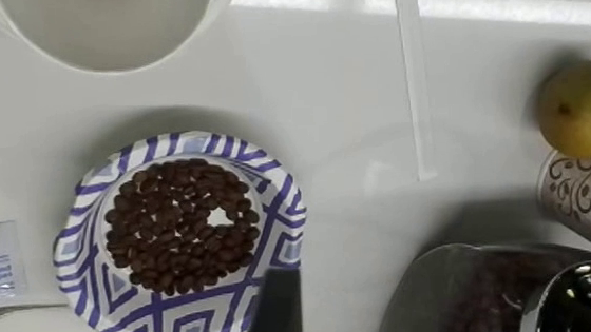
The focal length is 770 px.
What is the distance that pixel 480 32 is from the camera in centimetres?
50.2

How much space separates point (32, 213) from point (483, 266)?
0.914 feet

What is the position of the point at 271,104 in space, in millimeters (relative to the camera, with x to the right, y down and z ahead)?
(-14, -37, 483)

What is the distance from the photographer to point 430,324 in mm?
517

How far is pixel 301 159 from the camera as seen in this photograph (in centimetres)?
50.6

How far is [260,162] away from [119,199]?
90 millimetres

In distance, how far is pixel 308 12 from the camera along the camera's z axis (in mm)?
464

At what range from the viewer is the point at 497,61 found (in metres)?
0.52

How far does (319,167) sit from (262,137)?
0.05m

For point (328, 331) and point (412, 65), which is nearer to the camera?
point (412, 65)

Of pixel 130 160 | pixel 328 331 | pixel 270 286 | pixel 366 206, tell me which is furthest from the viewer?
pixel 328 331

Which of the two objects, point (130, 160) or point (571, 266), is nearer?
point (130, 160)

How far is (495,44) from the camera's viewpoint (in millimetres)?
509

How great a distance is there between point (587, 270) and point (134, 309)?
286 mm

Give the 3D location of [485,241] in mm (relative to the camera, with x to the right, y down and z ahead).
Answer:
(146, 58, 581)

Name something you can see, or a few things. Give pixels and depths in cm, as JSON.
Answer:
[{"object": "cup", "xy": [97, 19], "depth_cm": 37.1}]

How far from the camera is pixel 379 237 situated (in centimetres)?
55.2

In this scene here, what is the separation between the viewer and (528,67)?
0.53 metres
